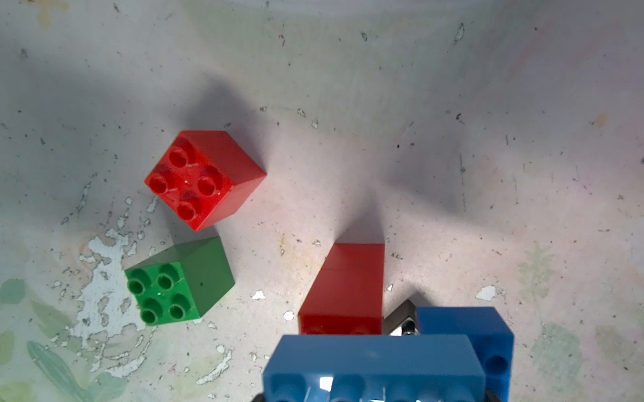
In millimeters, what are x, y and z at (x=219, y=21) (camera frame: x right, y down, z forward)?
(-53, -89, 182)

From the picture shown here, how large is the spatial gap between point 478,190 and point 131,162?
0.690ft

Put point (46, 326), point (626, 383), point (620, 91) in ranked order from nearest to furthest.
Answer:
point (620, 91), point (626, 383), point (46, 326)

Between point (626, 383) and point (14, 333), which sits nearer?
point (626, 383)

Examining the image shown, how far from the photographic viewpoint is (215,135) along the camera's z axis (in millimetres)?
176

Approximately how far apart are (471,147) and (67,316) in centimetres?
29.6

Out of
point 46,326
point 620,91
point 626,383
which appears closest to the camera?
point 620,91

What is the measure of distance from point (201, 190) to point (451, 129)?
0.133m

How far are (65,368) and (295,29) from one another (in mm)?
282

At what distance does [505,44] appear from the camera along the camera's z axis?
0.497 ft

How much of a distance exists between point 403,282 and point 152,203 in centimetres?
16.6

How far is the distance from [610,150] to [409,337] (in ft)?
0.529

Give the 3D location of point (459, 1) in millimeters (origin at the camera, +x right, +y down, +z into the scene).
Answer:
(71, -94, 154)

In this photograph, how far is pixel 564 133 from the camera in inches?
5.94

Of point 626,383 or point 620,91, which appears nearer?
point 620,91

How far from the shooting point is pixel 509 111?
156 millimetres

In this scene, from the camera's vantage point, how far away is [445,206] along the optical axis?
0.559 ft

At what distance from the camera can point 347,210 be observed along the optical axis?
0.184 metres

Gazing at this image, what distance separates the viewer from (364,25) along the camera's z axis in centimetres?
16.6

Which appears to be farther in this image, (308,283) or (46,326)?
(46,326)

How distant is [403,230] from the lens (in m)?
0.178

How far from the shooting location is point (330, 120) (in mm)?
177

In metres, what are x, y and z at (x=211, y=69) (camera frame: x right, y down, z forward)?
(-0.060, -0.067, 0.188)
